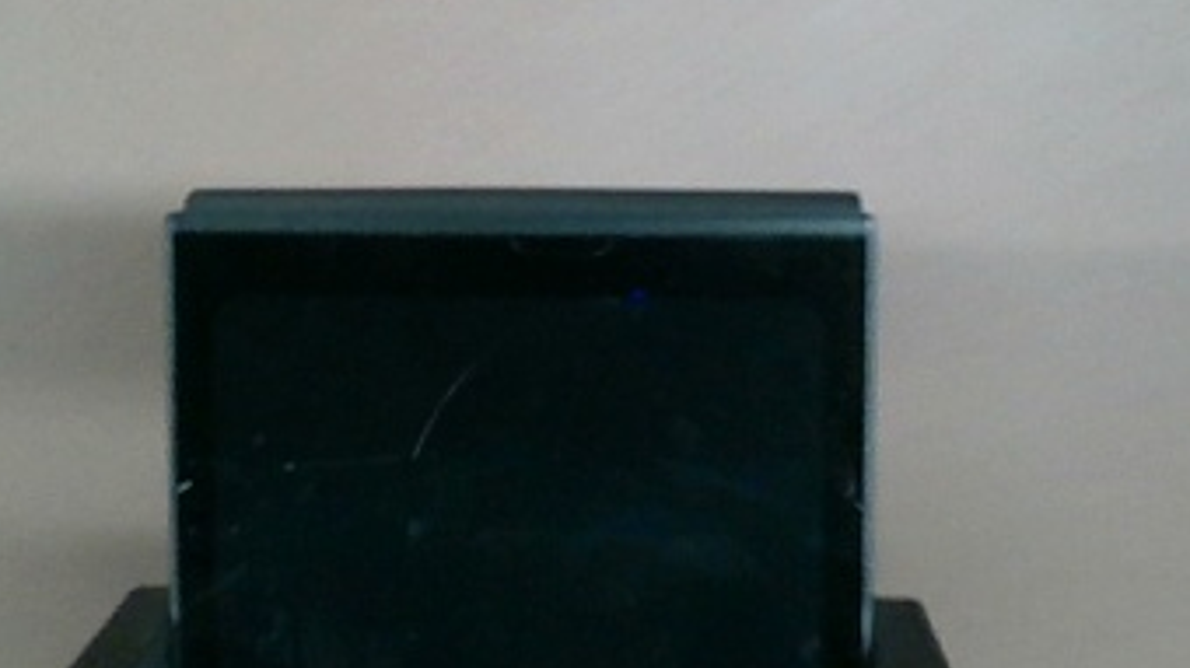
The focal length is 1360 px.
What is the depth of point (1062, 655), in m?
0.24
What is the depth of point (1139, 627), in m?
0.24
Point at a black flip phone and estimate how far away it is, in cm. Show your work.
Location: (526, 596)
Edges: (176, 587), (866, 587)
Apparent size = 866 - 176 = 690 px
True size ≈ 7.1 cm
Depth = focal length * true size / apparent size = 1360 * 7.1 / 690 = 14.0 cm
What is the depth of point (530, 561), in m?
0.14
